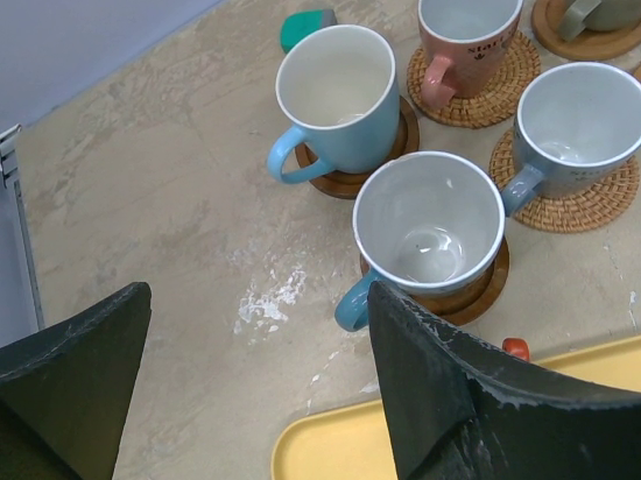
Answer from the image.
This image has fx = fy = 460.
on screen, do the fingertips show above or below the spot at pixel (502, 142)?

below

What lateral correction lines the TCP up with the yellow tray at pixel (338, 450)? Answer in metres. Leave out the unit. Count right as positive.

+0.049

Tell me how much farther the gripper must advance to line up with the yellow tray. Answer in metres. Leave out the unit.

0.014

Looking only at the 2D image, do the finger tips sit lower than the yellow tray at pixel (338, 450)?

no

